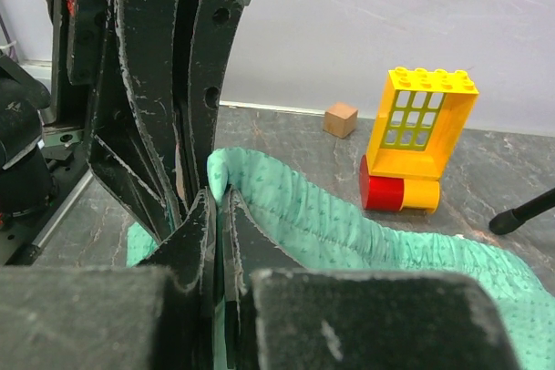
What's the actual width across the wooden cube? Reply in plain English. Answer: My estimate is 0.040 m.
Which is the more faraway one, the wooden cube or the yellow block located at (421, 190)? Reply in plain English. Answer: The wooden cube is further.
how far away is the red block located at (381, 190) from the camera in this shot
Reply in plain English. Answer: Close to 0.371 m.
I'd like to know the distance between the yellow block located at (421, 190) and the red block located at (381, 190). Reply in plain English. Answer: That's roughly 0.036 m.
